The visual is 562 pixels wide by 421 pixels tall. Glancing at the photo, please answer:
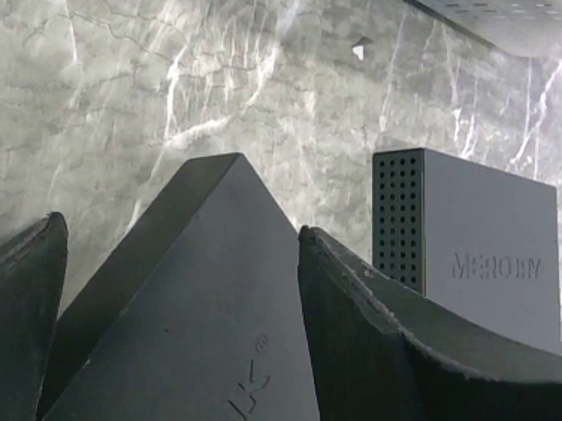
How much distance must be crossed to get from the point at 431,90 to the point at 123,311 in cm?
22.9

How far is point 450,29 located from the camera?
33.8 centimetres

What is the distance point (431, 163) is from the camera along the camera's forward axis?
0.259 meters

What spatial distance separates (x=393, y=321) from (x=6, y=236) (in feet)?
0.333

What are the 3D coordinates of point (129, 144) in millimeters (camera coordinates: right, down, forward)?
(-46, -20, 172)

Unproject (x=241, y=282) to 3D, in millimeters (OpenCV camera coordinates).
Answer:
(-12, 21, 170)

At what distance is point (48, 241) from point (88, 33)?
68mm

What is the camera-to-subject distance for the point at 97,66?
0.164 m

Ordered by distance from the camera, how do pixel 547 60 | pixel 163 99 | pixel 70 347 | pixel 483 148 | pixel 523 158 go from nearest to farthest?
1. pixel 70 347
2. pixel 163 99
3. pixel 483 148
4. pixel 523 158
5. pixel 547 60

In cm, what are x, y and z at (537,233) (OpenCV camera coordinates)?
(14.1, 1.2, 34.6)

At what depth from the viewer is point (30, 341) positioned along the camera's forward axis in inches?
4.60

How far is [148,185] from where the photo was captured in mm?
177

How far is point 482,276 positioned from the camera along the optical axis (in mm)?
292

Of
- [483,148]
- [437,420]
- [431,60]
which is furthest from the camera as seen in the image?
[483,148]

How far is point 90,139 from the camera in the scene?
16.2cm

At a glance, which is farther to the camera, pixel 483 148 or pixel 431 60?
pixel 483 148

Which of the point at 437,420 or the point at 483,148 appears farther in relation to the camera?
the point at 483,148

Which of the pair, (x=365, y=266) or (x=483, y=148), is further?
(x=483, y=148)

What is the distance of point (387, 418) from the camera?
0.084 meters

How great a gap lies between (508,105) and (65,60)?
0.317 metres

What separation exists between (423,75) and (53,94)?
21.2cm

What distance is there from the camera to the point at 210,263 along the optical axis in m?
0.162

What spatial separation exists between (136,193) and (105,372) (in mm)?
57
